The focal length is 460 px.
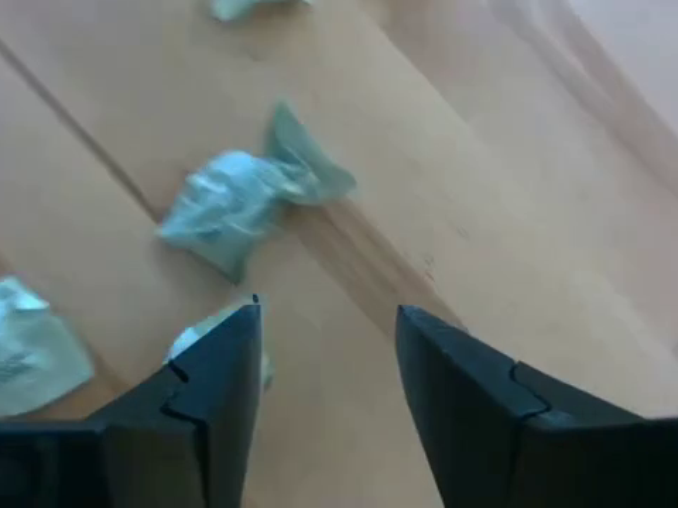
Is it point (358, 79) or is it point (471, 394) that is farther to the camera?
point (358, 79)

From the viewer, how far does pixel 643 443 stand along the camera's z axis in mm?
47

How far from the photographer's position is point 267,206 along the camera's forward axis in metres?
0.110

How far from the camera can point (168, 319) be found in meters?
0.114

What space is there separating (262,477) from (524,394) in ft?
0.246

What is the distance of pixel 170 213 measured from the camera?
0.117 metres

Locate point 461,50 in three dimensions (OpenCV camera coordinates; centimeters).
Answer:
(3.7, -6.3, 14.5)

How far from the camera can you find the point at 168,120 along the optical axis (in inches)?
4.72

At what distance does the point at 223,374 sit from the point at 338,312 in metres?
0.058

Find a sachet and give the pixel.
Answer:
[185, 340]

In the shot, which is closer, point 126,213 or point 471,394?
point 471,394

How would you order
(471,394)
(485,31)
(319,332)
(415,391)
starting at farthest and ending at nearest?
(485,31), (319,332), (415,391), (471,394)

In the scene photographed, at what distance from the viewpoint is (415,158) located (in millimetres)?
137

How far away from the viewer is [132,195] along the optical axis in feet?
0.378

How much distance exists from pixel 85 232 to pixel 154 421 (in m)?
0.074

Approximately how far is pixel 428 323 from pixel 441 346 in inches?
0.50

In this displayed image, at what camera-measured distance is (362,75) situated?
0.136 m

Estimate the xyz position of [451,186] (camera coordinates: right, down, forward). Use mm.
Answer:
(32, -20, 139)
